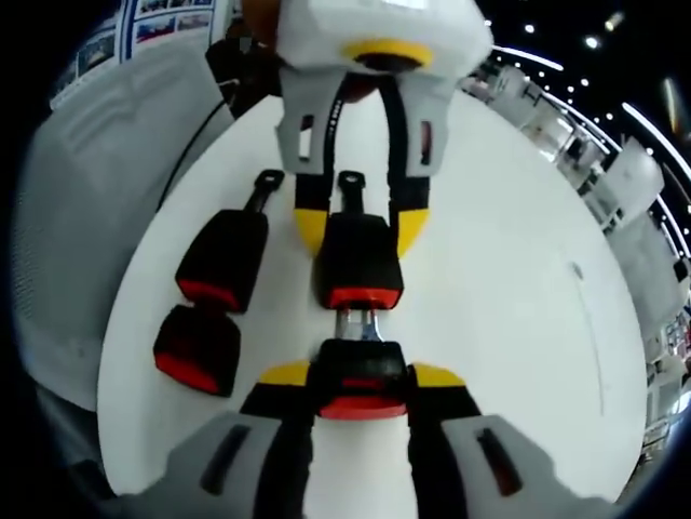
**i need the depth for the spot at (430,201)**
24.5cm

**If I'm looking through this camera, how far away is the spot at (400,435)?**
11.3cm

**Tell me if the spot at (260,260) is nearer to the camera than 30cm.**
yes

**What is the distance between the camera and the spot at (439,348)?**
15.2cm

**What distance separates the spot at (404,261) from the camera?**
18.9cm

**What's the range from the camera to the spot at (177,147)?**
19.8cm

